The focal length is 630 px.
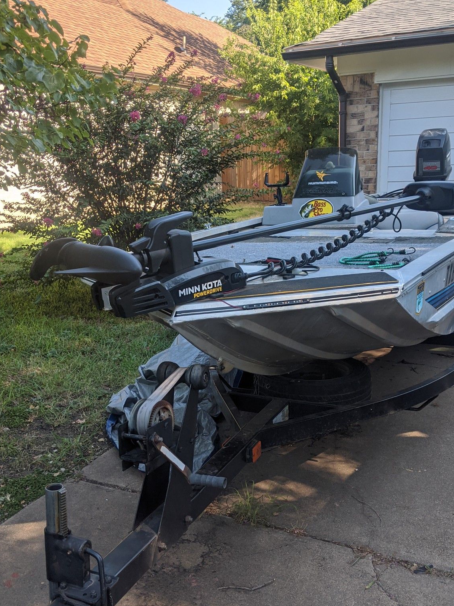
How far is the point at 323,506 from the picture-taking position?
332 cm

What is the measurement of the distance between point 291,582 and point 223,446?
26.4 inches

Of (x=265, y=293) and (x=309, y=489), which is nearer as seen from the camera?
(x=265, y=293)

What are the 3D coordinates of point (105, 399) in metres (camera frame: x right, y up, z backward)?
(-0.91, -0.73, -4.70)

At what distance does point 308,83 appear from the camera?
47.1 ft

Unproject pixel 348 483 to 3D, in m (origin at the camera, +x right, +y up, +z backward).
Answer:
(0.69, -1.03, -3.53)

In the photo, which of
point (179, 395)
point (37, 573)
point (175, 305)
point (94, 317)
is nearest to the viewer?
point (175, 305)

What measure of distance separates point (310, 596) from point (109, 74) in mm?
2836

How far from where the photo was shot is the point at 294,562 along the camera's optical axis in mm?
2841

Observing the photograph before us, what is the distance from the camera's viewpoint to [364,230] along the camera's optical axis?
131 inches

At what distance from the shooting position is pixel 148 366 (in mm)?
4390

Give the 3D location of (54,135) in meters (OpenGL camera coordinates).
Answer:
(-0.98, 0.95, -3.61)

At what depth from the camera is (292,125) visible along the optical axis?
14725mm

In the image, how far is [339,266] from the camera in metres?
3.26

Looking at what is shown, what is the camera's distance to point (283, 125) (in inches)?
569

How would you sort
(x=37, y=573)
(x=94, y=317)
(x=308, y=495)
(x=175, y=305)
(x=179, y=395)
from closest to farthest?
(x=175, y=305)
(x=37, y=573)
(x=308, y=495)
(x=179, y=395)
(x=94, y=317)

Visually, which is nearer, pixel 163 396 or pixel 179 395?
pixel 163 396

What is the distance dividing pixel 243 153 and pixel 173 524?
563cm

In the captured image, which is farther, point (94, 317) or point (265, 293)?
point (94, 317)

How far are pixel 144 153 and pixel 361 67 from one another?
14.6 feet

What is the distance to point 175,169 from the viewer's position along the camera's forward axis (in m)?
6.99

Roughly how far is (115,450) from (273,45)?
13.6 m

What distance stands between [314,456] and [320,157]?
269cm
